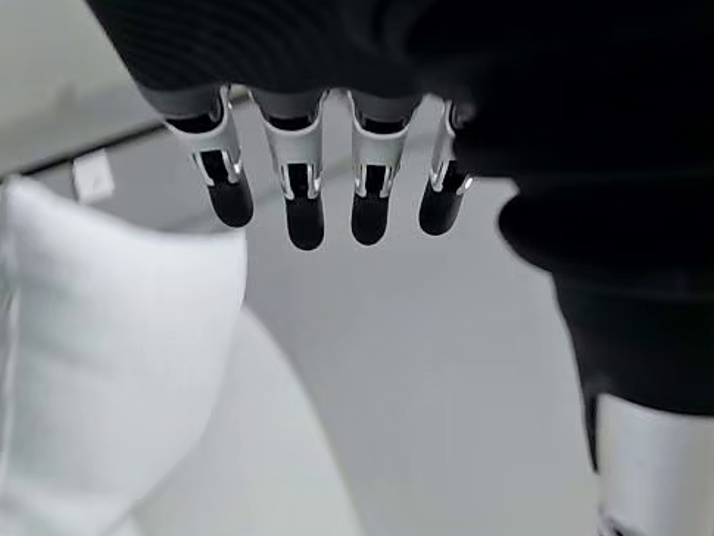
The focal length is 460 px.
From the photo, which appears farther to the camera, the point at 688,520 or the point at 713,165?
the point at 688,520

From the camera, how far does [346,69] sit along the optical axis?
0.244 feet

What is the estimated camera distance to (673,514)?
79 mm

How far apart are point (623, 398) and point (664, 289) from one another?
2.7 centimetres

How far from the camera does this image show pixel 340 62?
7.3 cm

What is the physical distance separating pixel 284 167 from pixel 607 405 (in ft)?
0.398

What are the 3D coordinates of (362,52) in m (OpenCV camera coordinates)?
(0.001, -0.030, 0.069)

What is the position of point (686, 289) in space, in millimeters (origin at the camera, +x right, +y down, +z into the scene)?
(40, 3, 58)

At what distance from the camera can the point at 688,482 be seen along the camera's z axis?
7.6 centimetres

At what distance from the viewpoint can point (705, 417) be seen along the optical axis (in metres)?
0.070

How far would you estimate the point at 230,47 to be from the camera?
0.240 feet

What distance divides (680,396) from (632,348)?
11 millimetres

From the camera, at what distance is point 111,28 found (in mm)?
74

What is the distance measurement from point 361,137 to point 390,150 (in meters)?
0.011

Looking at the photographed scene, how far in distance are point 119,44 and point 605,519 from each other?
0.126 m

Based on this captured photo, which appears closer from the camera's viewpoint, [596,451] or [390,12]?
[390,12]

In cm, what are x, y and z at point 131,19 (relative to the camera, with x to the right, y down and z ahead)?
(-3.4, -3.7, 7.1)

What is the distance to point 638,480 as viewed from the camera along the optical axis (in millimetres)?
81

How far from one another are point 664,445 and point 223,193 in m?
0.150

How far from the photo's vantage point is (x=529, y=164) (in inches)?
2.47
